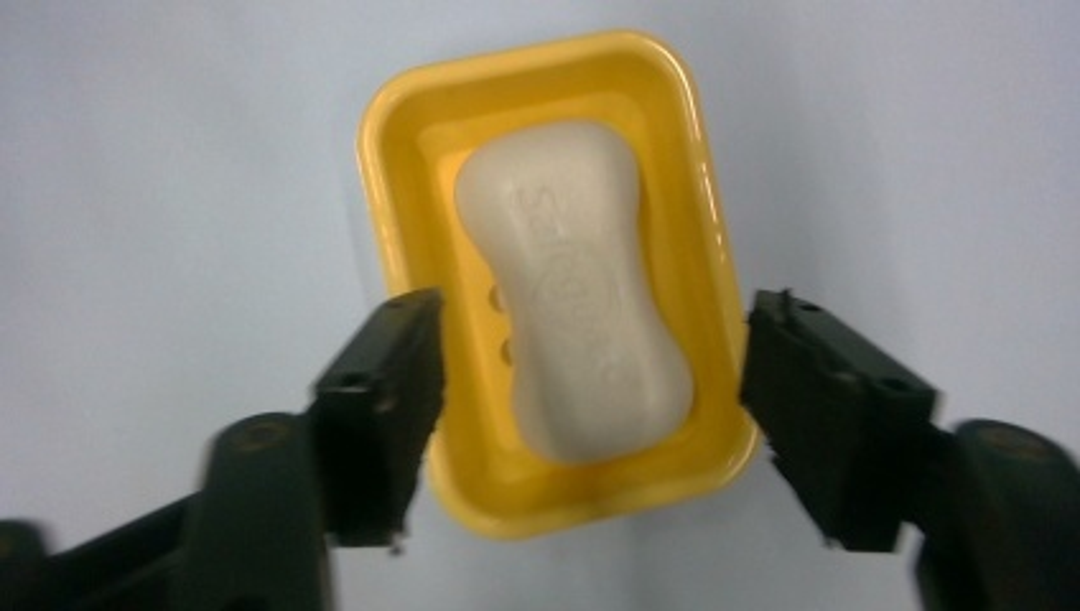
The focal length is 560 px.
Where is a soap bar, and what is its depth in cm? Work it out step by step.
Pixel: (546, 189)
Endpoints: (531, 127), (616, 455)
Apparent size = sqrt((616 - 531)^2 + (455 - 127)^2) = 339 px
Actual size ≈ 8.9 cm
Distance = focal length * actual size / apparent size = 560 * 8.9 / 339 = 14.7 cm
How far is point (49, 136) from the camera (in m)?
0.172
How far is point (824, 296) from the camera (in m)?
0.191
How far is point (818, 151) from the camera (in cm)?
18.9
